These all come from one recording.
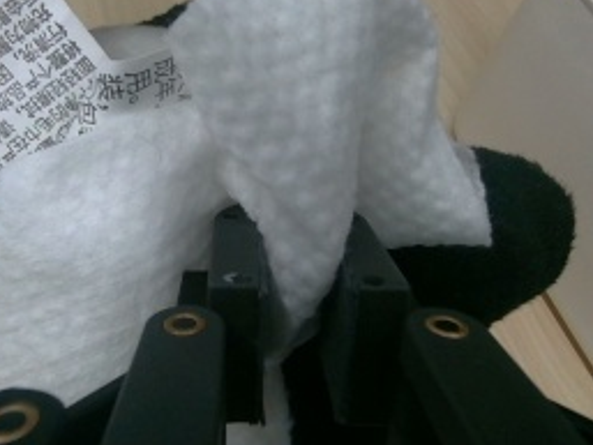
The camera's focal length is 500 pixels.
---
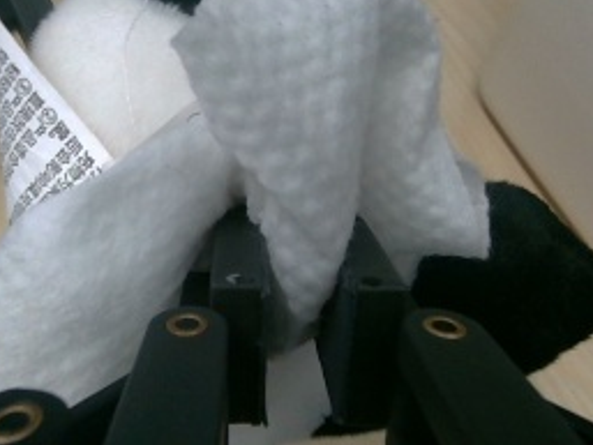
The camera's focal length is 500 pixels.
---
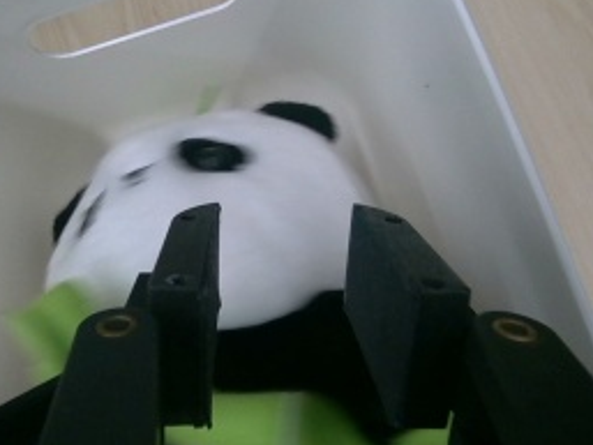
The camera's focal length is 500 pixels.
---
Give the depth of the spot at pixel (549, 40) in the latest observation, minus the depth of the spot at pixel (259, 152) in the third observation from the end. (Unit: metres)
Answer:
0.204
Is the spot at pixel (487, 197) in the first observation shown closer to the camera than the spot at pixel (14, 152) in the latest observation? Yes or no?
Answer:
Yes.
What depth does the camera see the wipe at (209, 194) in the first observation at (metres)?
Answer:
0.095
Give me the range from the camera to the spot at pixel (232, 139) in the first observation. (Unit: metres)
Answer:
0.079
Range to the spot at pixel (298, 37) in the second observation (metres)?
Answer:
0.070
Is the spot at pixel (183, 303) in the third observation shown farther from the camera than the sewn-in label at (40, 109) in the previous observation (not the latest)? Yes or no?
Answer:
No.
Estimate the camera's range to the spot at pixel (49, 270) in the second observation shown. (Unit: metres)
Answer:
0.081
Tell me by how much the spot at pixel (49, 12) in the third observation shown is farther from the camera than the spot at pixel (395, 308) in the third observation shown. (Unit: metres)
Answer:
0.091
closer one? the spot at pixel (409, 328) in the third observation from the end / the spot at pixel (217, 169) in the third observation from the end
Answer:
spot at pixel (409, 328) in the third observation from the end
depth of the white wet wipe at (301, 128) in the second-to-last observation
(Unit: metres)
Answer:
0.076
